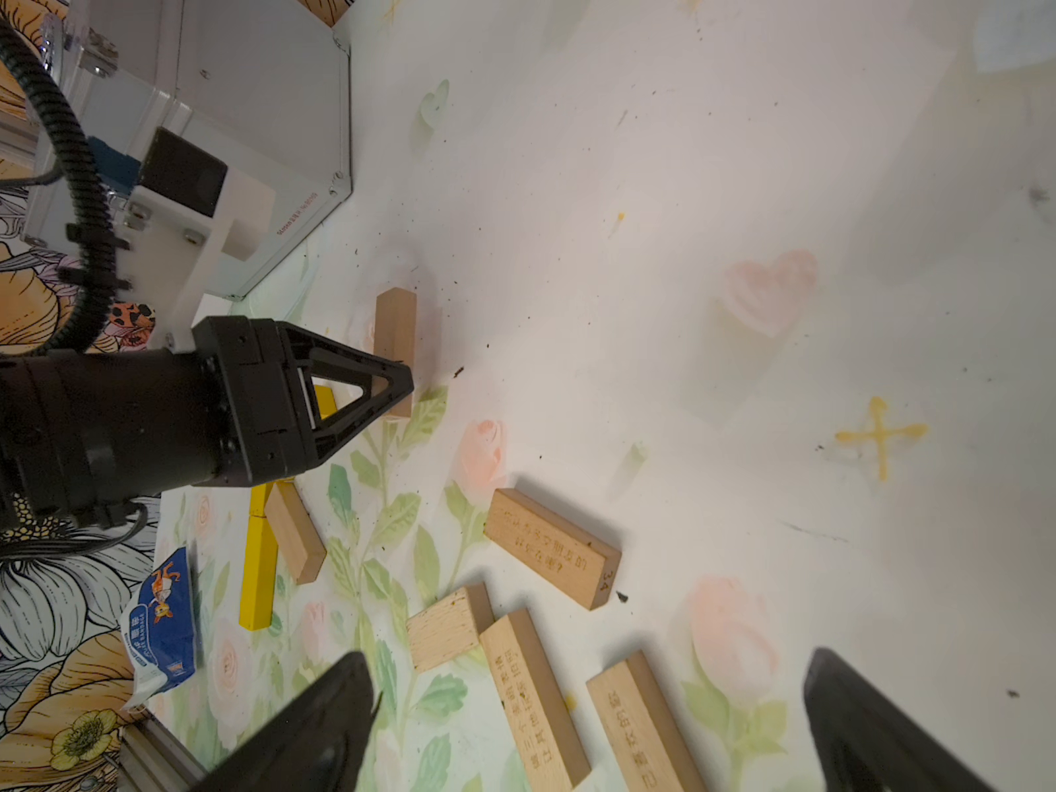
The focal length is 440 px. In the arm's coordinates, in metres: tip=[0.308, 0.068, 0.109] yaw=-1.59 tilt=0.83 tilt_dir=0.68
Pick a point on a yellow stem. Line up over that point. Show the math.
Yellow stem: pixel (256, 595)
Going straight down, the gripper lands at: (737, 578)
Gap right in the picture ≈ -0.425 m
Gap up in the picture ≈ -0.062 m
Picture right, in the arm's axes = (cos(yaw), sin(yaw)) = (cos(-1.59), sin(-1.59)) = (-0.019, -1.000)
Picture up, in the arm's axes = (-sin(yaw), cos(yaw)) = (1.000, -0.019)
Move = gap right * picture right + gap up * picture up = -0.425 * (-0.019, -1.000) + (-0.062) * (1.000, -0.019) = (-0.054, 0.426) m
New position = tip + move = (0.308, 0.068) + (-0.054, 0.426) = (0.254, 0.494) m
Distance to move = sqrt((-0.054)^2 + 0.426^2) = 0.429 m
Already lined up (within 0.02 m)? 0.429 >= 0.02, so no
